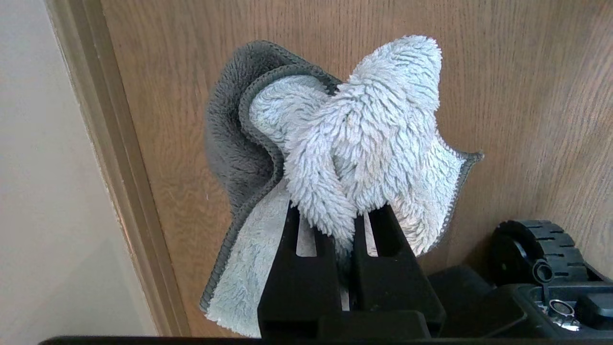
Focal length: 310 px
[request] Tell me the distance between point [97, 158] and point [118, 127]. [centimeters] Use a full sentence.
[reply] The straight-line distance between point [97, 158] and point [118, 127] is 5.0 cm.
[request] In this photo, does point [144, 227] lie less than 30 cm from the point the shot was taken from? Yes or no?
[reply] no
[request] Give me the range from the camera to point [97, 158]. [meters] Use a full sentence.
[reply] Along the camera's viewing axis, point [97, 158] is 0.399 m out.
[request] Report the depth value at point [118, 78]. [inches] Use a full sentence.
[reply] The camera sees point [118, 78] at a depth of 16.5 in.
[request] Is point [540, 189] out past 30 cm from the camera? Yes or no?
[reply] yes
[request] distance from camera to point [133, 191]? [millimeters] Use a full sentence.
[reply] The distance from the camera to point [133, 191] is 453 mm.
